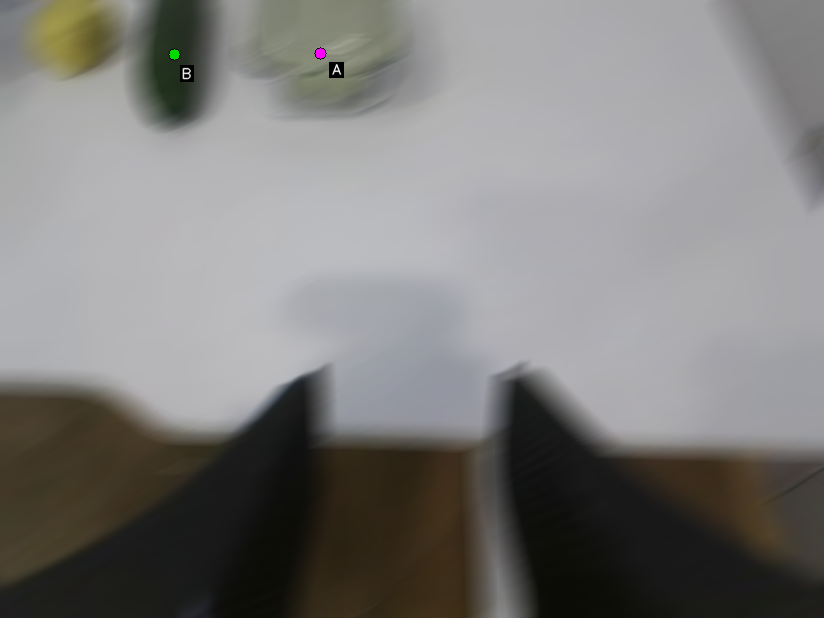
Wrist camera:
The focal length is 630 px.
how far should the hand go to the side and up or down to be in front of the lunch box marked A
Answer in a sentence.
You'd go 2.0 in left and 1.6 in up.
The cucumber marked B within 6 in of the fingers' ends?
No
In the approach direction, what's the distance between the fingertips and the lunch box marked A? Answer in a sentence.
The lunch box marked A is 13.5 in ahead.
